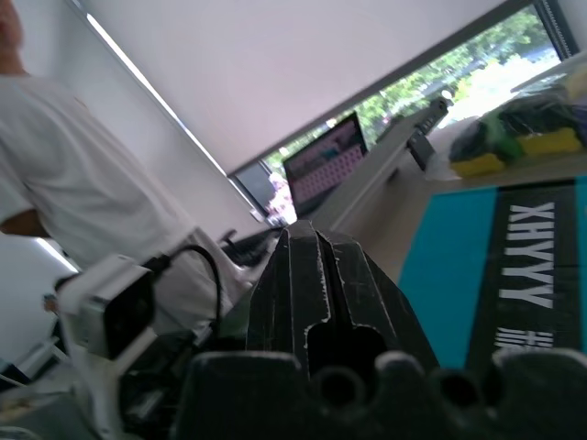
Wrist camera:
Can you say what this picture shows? It shows a tilted view past a dark gripper of a table with a laptop and other items on it, with a person standing to the left.
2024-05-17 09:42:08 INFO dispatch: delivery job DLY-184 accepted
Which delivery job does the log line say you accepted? The log line says I accepted delivery job DLY-184.
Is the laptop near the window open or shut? Open
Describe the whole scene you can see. My view is tilted, with a dark gripper at the bottom centre and a person in a white top on the left beside some white and black equipment. On the right is a table holding a teal and black item with white lettering, a clear plastic bag with yellow and green contents, and a laptop. Behind them, a pale blind covers most of a window, with green leaves showing outside.
The surface at (359,97) vs the white shirt at (74,221): is the first one nearer the camera? (Y/N) N
What's the range from the camera to the surface at (125,258) (inches)? A rough figure will do. Leave out the unit. 8
Please compare the surface at (485,115) and the surface at (333,155) and say which is nearer to the camera. surface at (485,115)
